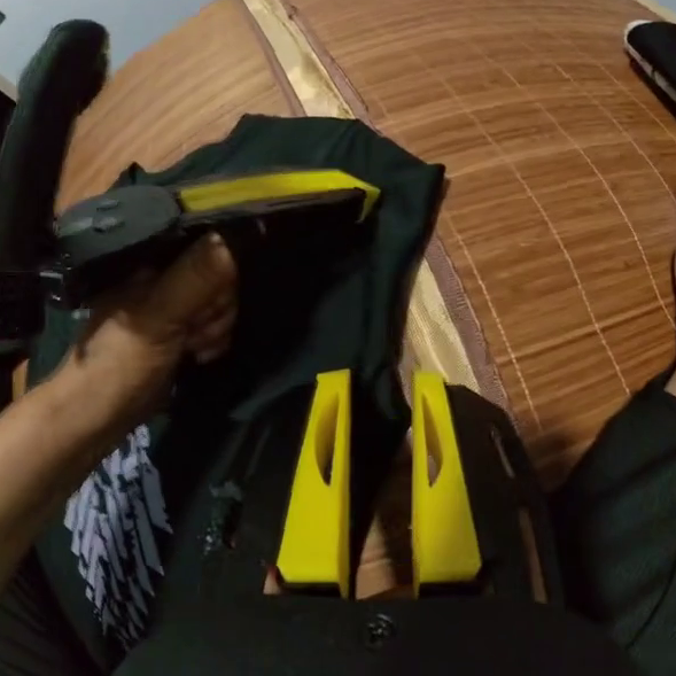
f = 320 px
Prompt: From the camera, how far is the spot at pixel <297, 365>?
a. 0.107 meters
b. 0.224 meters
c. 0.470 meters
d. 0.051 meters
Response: b. 0.224 meters

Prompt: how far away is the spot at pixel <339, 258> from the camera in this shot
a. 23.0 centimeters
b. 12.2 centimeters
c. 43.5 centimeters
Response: a. 23.0 centimeters

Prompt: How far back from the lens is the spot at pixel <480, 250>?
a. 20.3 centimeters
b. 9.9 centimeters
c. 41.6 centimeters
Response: a. 20.3 centimeters

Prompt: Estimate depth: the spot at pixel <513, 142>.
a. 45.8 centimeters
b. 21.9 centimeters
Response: b. 21.9 centimeters

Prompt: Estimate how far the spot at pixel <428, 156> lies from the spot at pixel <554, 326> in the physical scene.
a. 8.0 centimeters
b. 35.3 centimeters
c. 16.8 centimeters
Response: c. 16.8 centimeters

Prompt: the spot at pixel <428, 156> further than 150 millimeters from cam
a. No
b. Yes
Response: b. Yes

